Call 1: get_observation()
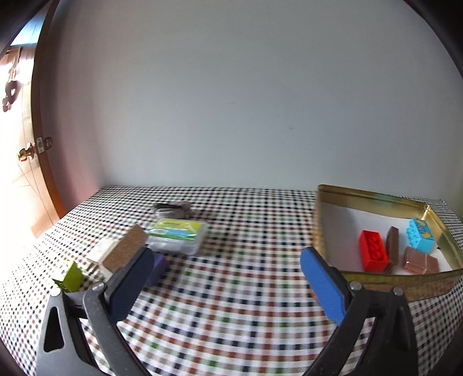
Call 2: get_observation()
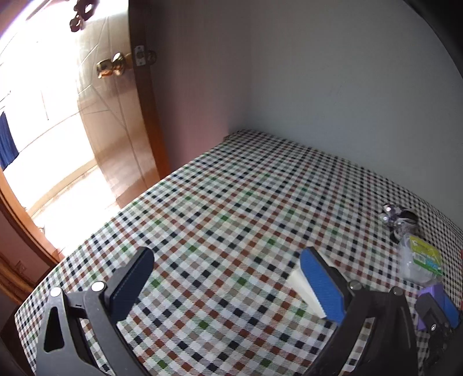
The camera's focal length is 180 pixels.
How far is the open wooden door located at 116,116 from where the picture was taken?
About 42 centimeters

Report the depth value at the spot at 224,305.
About 12 centimeters

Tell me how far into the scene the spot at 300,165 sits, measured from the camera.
About 27 centimeters

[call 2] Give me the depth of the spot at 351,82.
About 20 centimeters

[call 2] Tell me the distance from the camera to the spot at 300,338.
About 9 centimeters

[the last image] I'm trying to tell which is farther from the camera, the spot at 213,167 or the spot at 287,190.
The spot at 213,167

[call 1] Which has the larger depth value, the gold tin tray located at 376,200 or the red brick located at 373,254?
The gold tin tray

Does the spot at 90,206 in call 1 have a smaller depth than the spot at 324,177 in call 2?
No

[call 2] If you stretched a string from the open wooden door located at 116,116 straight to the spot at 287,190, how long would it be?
About 51 centimeters

